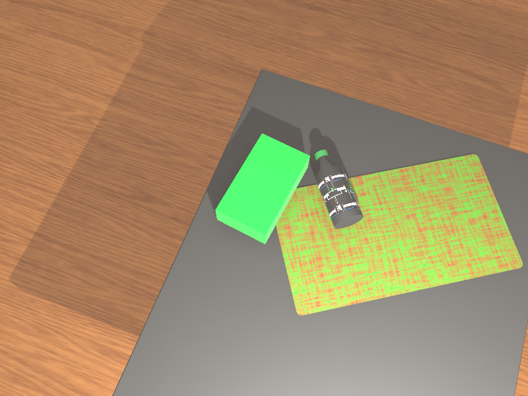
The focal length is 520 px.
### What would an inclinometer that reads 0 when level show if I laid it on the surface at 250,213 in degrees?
0°

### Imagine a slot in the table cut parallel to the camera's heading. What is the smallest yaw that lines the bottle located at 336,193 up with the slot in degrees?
20°

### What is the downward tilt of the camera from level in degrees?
67°

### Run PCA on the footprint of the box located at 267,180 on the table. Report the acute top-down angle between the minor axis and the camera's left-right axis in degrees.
26°

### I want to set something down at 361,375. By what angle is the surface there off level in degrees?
0°

